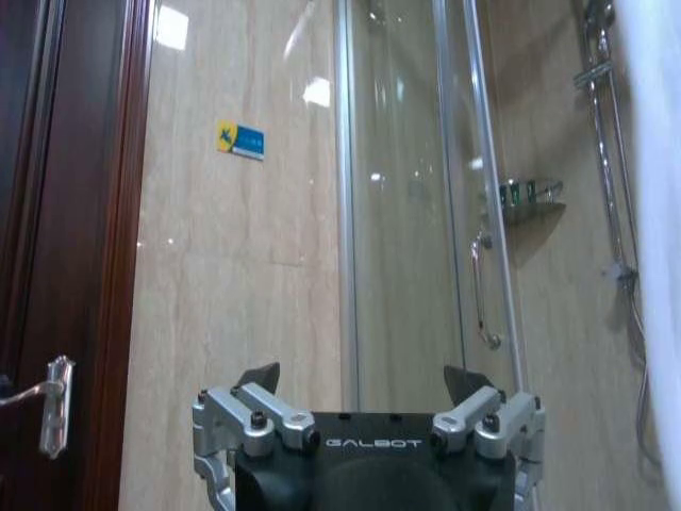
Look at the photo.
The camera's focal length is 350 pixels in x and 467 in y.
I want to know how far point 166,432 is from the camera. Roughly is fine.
Approximately 70 cm.
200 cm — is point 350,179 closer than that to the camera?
yep
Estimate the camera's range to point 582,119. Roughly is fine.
Roughly 123 cm from the viewpoint.
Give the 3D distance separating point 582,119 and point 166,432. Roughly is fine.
My estimate is 147 cm.
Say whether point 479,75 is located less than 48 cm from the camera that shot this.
nope
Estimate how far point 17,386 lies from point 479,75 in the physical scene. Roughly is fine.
Just about 101 cm.
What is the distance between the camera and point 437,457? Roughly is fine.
I'd estimate 13 cm.
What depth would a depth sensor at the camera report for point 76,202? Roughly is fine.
It's 76 cm away.
